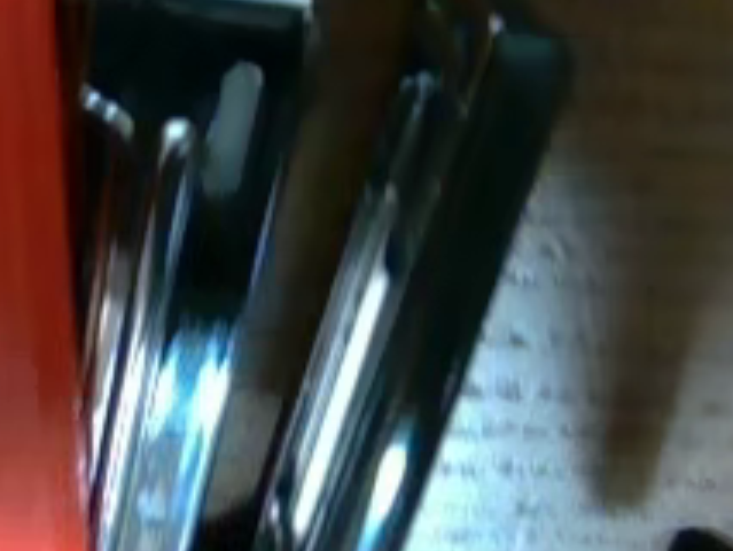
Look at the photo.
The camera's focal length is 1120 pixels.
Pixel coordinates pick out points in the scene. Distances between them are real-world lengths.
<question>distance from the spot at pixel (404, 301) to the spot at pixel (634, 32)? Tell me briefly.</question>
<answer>Close to 2.5 cm.</answer>
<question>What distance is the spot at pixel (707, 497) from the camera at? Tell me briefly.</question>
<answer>It's about 10.9 cm away.</answer>
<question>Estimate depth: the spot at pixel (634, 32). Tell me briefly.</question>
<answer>Roughly 8.2 cm from the viewpoint.</answer>
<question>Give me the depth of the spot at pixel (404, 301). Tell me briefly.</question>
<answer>That's 7.5 cm.</answer>
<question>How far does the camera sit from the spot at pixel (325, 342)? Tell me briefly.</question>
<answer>Somewhere near 8.7 cm.</answer>
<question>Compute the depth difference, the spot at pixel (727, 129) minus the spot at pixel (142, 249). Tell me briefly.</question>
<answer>Estimated 2.1 cm.</answer>
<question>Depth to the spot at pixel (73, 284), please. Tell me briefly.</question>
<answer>Approximately 6.3 cm.</answer>
